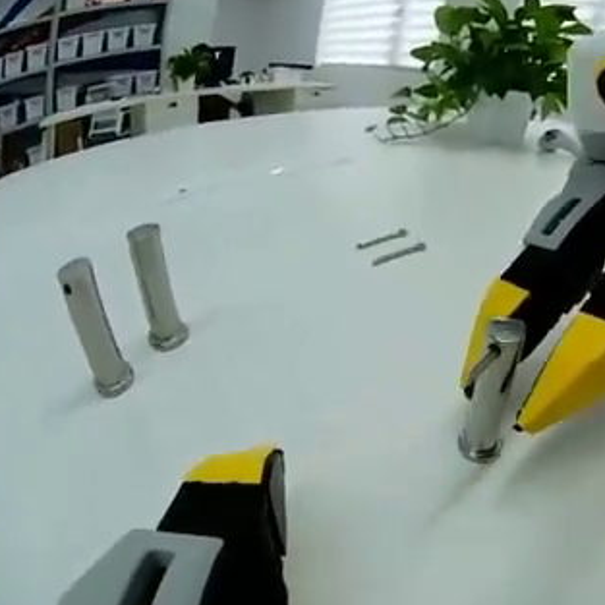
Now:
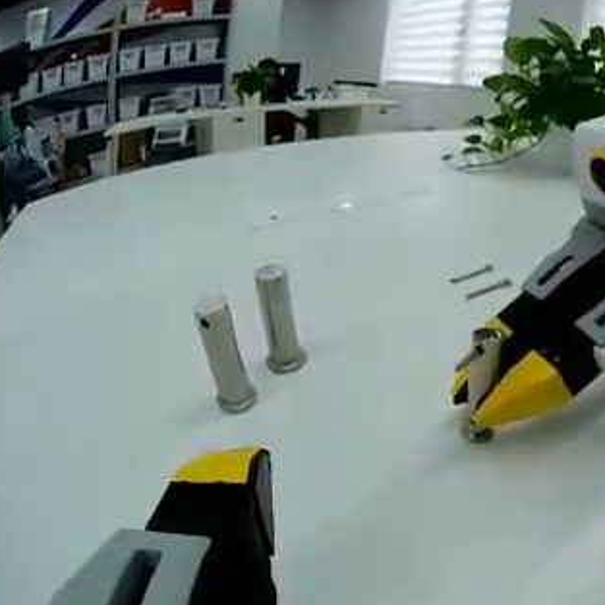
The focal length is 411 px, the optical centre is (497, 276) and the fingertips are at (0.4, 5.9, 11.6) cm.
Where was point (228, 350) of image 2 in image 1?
[98, 323]
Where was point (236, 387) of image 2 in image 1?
[110, 366]
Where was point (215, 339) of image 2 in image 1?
[83, 310]
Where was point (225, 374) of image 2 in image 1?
[97, 351]
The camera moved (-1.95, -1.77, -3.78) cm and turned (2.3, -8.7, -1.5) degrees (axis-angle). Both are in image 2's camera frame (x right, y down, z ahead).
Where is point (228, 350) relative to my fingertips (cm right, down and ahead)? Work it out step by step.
Same point in image 1: (98, 323)
Lens distortion: too large to triangulate
Depth ≈ 17.6 cm
Right of the camera ≈ -13.9 cm
Down from the camera ≈ 3.8 cm
From the fingertips = (right, down, depth) - fingertips = (-13.9, 3.8, 17.6) - (0.4, 5.9, 11.6) = (-14.3, -2.1, 6.0) cm
Between the fingers? no
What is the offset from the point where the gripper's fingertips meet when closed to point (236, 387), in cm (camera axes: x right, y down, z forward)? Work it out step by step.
Same point in image 1: (110, 366)
Lens distortion: too large to triangulate
Depth ≈ 18.5 cm
Right of the camera ≈ -14.2 cm
Down from the camera ≈ 6.1 cm
From the fingertips = (right, down, depth) - fingertips = (-14.2, 6.1, 18.5) - (0.4, 5.9, 11.6) = (-14.6, 0.2, 6.9) cm
Between the fingers? no
